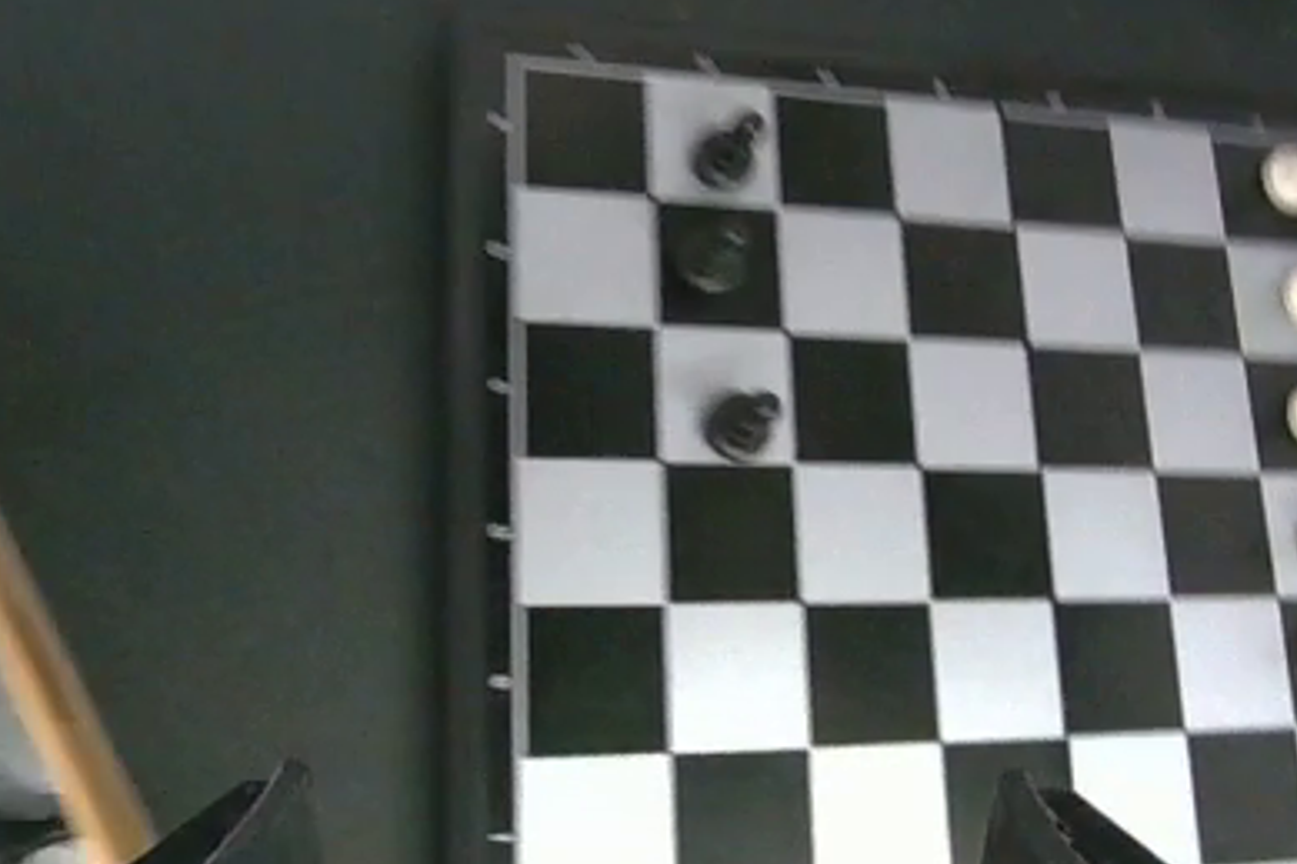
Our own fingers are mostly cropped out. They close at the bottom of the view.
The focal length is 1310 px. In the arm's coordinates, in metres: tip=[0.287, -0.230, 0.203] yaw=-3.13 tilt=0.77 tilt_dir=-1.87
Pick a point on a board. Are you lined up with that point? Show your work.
Board: at (755, 685)
Going straight down, the gripper lands at: (403, 802)
Error right in the image ~ 0.072 m
Error up in the image ~ 0.025 m
Image right, in the arm's axes = (cos(yaw), sin(yaw)) = (cos(-3.13), sin(-3.13)) = (-1.000, -0.012)
Image up, in the arm's axes = (-sin(yaw), cos(yaw)) = (0.012, -1.000)
Move = error right * image right + error up * image up = 0.072 * (-1.000, -0.012) + 0.025 * (0.012, -1.000) = (-0.072, -0.026) m
Goal = tip + move = (0.287, -0.230) + (-0.072, -0.026) = (0.215, -0.256) m
Length of the move = sqrt((-0.072)**2 + (-0.026)**2) = 0.077 m
Lined up (within 0.02 m)? 0.077 >= 0.02, so no
